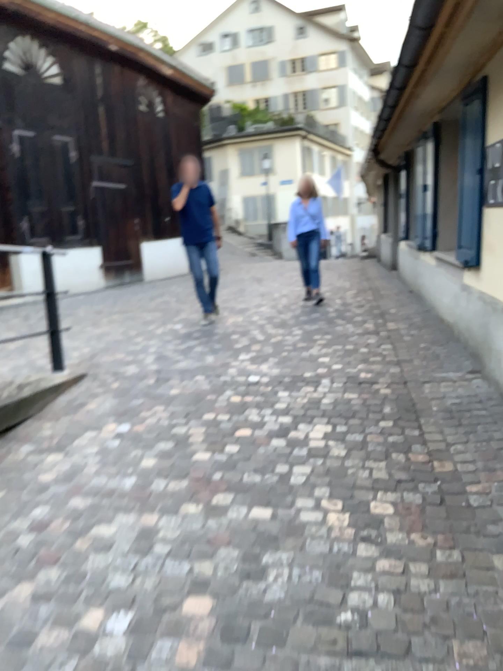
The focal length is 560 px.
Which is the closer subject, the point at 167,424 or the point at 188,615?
the point at 188,615

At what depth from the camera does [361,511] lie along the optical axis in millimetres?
2400

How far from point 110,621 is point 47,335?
2957 millimetres

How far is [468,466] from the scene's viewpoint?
269 cm

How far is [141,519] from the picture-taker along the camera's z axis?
2.45 metres

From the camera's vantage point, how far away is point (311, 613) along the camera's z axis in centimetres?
186

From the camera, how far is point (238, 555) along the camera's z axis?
2166 millimetres

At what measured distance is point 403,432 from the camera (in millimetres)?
3107

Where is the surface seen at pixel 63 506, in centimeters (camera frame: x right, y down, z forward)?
(-86, 82, 260)

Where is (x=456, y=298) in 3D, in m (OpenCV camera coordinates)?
(1.70, -0.24, 4.67)

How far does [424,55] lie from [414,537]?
121 inches

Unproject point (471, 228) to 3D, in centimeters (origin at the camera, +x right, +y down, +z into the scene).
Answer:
(161, -73, 410)

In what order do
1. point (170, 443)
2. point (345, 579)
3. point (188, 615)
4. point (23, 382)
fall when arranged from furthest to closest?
point (23, 382) > point (170, 443) > point (345, 579) > point (188, 615)

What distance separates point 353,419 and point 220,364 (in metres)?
1.52

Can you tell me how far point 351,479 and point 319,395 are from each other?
1.13 metres

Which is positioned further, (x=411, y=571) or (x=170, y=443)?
(x=170, y=443)

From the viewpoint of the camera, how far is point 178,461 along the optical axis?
9.70 feet

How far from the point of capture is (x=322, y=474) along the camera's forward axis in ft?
8.96

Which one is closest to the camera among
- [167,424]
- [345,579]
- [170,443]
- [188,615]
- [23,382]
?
[188,615]

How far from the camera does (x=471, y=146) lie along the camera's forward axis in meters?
4.04

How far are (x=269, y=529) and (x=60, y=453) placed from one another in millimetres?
1400

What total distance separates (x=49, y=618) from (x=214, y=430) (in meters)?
1.54
